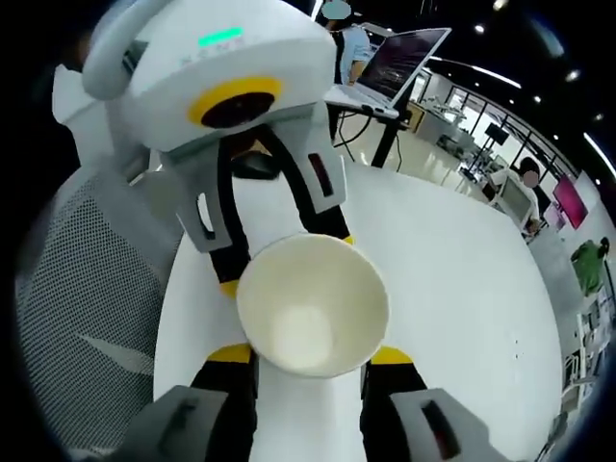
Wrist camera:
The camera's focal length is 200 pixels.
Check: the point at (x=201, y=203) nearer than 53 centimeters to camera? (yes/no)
Yes.

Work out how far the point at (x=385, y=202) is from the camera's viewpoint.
~36.9 centimeters.

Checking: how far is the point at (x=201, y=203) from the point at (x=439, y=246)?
~42.4 centimeters.

